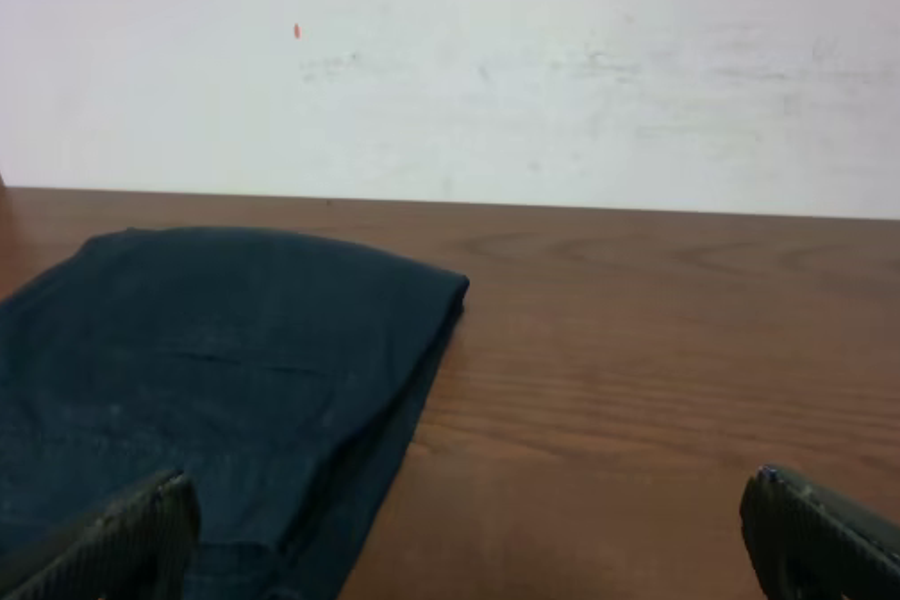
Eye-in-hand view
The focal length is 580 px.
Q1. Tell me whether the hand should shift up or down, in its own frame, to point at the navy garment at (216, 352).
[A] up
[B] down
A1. B

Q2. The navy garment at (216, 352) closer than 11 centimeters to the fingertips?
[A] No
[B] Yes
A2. A

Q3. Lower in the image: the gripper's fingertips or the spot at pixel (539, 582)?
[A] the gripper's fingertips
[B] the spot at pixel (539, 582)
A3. B

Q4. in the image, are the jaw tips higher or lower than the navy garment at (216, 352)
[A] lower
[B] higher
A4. A

